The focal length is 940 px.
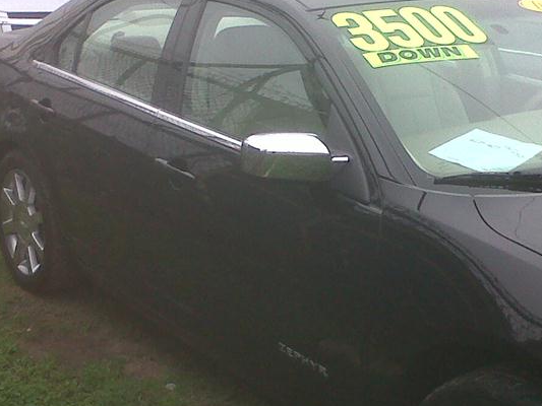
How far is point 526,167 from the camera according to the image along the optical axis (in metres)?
2.79

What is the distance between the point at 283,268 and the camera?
3052 millimetres

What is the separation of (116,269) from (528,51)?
6.19 feet

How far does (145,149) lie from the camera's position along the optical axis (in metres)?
3.62

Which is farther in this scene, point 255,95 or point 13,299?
point 13,299

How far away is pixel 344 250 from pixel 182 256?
88 centimetres

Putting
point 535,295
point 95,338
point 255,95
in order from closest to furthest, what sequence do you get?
point 535,295 → point 255,95 → point 95,338

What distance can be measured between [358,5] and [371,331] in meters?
1.19

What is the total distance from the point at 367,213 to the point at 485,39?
3.03 feet

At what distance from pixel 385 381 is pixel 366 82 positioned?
3.04 ft

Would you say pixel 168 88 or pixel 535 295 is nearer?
pixel 535 295

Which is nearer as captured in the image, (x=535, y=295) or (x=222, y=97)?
(x=535, y=295)

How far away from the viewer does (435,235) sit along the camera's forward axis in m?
2.59

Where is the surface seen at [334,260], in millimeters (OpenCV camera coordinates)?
(192, 175, 2874)

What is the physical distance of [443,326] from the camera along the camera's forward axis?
8.36 ft

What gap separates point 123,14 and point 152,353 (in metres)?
1.49

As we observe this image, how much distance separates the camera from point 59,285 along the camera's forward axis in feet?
15.1

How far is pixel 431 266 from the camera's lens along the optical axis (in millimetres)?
2587

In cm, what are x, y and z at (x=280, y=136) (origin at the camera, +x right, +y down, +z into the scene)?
(3, -20, 281)

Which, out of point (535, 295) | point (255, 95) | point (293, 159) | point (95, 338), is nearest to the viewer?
point (535, 295)

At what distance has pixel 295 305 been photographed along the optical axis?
9.93 ft

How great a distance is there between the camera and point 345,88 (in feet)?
9.65

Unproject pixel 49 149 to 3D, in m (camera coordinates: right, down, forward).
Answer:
(-1.00, -0.24, 4.24)
